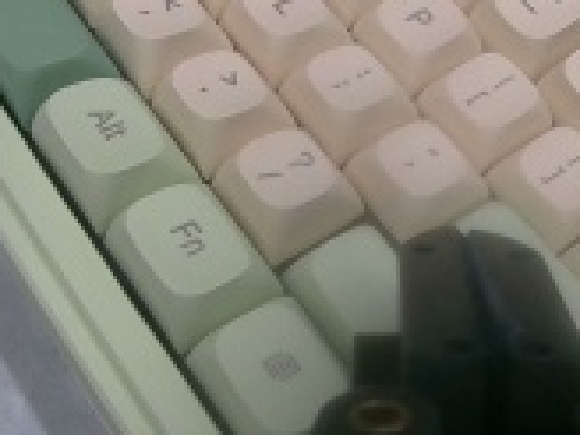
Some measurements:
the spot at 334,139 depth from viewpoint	12 cm.
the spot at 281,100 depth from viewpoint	13 cm.
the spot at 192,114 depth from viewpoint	12 cm.
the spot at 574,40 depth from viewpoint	13 cm.
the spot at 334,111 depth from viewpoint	13 cm.
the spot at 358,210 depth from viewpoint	12 cm.
